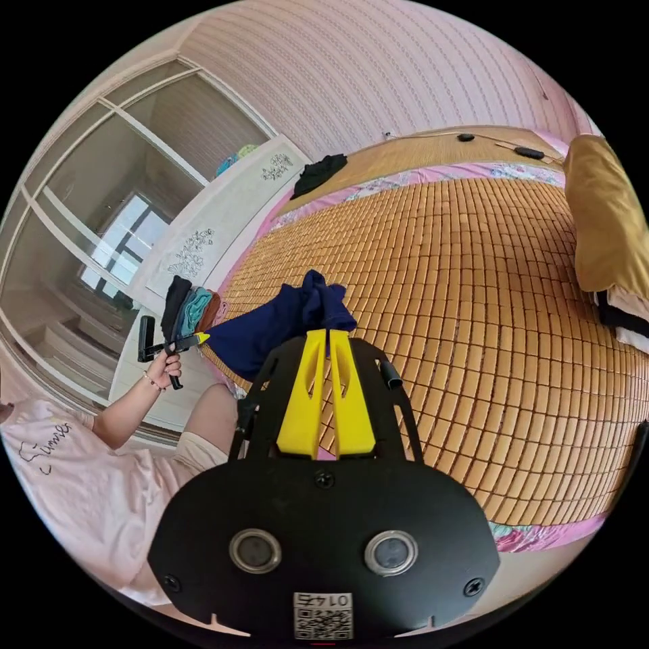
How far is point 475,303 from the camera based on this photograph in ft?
0.737

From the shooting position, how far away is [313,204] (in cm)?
79.9

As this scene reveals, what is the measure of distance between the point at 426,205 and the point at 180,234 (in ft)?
3.838

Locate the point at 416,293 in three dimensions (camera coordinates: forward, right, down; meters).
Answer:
(0.296, 0.155, -0.064)

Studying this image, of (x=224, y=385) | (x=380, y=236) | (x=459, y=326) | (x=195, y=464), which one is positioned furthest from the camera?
(x=224, y=385)

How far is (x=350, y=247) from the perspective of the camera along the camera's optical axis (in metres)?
0.461

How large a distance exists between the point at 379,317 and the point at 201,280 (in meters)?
1.036

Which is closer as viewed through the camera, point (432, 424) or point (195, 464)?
point (432, 424)

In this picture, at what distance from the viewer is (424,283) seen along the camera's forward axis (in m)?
0.296

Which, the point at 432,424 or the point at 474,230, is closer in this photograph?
the point at 432,424

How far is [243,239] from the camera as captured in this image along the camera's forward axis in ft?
3.410

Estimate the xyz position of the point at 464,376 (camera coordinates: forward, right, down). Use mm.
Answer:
(199, 177, 56)

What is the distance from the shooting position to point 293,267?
0.568 m

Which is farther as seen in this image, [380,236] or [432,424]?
[380,236]

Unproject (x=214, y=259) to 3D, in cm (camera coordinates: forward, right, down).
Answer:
(95.3, -64.5, -41.8)

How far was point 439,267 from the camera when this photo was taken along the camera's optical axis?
289mm

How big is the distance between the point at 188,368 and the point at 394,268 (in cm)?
128.6

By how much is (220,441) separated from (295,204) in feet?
3.880

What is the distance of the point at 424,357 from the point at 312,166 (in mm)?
1481

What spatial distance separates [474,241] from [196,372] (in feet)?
4.824

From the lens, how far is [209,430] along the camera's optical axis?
0.360m

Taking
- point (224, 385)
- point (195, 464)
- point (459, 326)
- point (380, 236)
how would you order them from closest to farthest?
1. point (459, 326)
2. point (195, 464)
3. point (380, 236)
4. point (224, 385)

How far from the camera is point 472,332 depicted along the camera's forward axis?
212 mm
